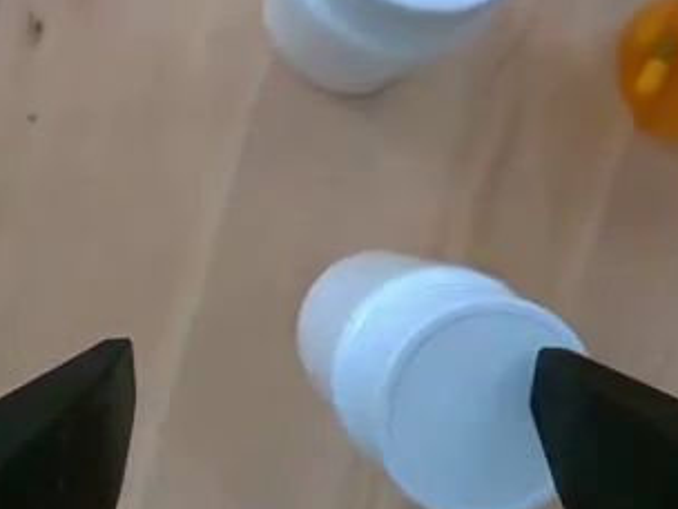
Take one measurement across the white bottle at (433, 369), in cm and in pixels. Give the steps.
True span ≈ 3.8 cm
Endpoints: (408, 499), (454, 267)
Span in pixels = √((454 - 408)² + (499 - 267)²) = 237 px
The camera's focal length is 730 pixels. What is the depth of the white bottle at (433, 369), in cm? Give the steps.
Depth = focal length × true span / span in pixels = 730 × 3.8 / 237 = 11.7 cm
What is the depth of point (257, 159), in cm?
17.2
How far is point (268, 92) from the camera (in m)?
0.171
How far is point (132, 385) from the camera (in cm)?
10.4
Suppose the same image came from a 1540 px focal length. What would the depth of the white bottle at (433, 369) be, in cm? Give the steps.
Depth = focal length × true span / span in pixels = 1540 × 3.8 / 237 = 24.7 cm
